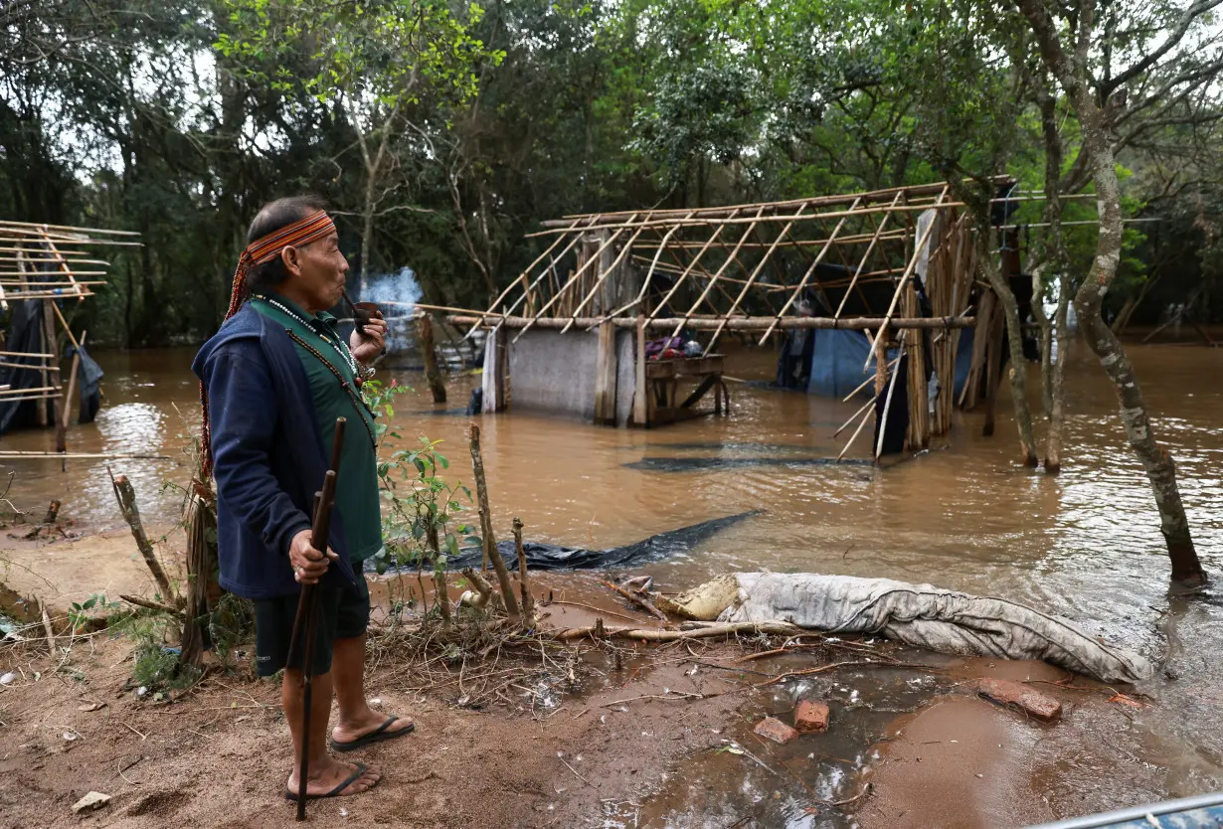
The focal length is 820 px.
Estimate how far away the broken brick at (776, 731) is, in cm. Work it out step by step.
Endpoints: (758, 722), (795, 737)
Actual span: about 14.8 cm
Apparent span = sqrt((795 - 758)^2 + (737 - 722)^2) = 40 px
Distance = focal length * actual span / apparent span = 820 * 14.8 / 40 = 303.4 cm
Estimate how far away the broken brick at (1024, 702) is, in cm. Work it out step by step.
Endpoints: (977, 681), (1061, 714)
Actual span: about 35.4 cm
Apparent span = sqrt((1061 - 977)^2 + (714 - 681)^2) = 90 px
Distance = focal length * actual span / apparent span = 820 * 35.4 / 90 = 322.5 cm
